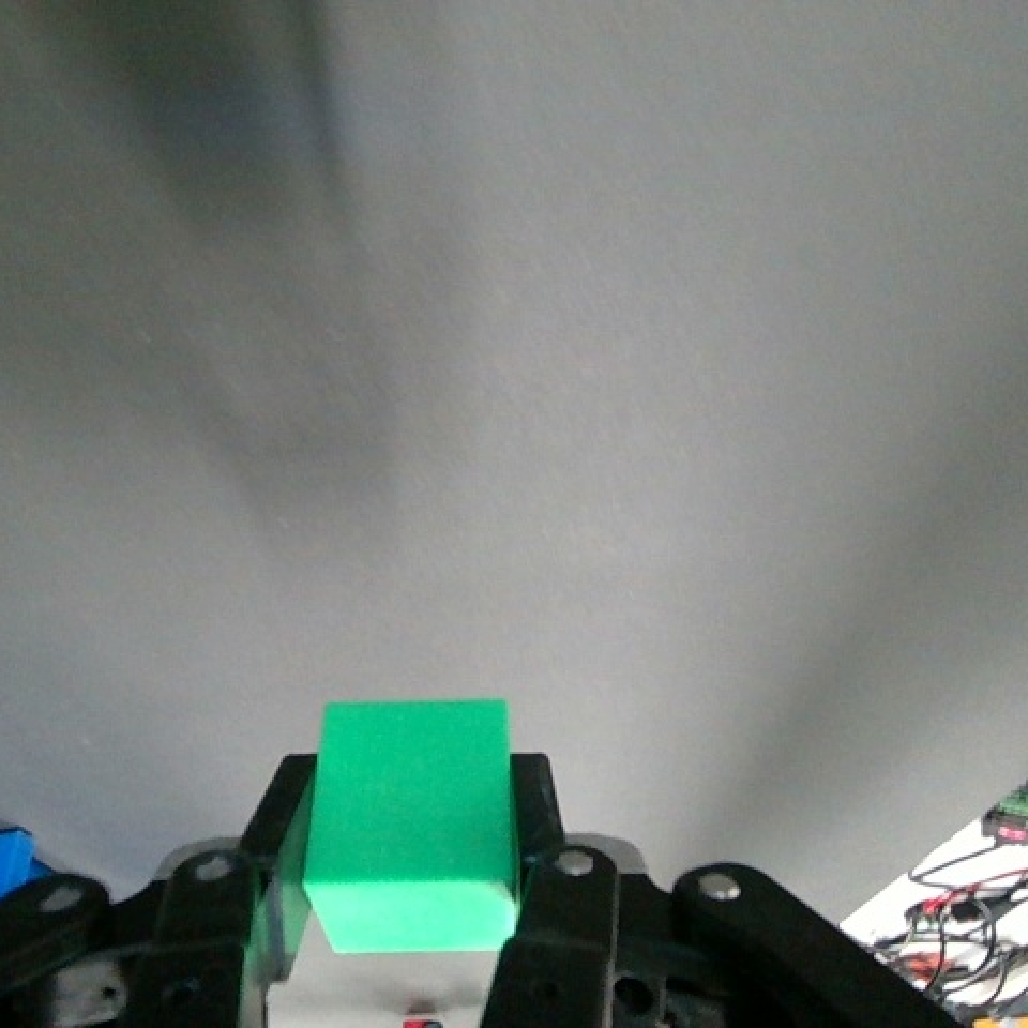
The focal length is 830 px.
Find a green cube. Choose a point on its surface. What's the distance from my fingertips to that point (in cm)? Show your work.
Where the fingertips would meet: pixel (417, 837), depth ≈ 16.4 cm
Green cube: pixel (414, 827), depth ≈ 13.7 cm
Forward = object depth - fingertip depth = 13.7 - 16.4 = -2.7 cm
Right of the fingertips ≈ 0.1 cm
Down from the fingertips ≈ -1.2 cm
Straight-line distance = √(forward² + right² + down²) = √((-2.7)² + 0.1² + (-1.2)²) = 3.0 cm
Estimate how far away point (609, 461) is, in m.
0.263
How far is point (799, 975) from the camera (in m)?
0.092
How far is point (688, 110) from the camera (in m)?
0.178
